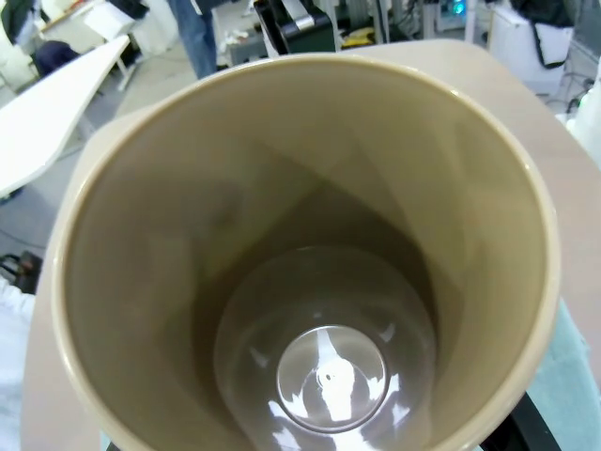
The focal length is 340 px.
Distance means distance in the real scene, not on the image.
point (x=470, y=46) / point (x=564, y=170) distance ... 0.260 m
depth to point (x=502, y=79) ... 0.346 m
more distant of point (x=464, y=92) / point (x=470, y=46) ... point (x=470, y=46)
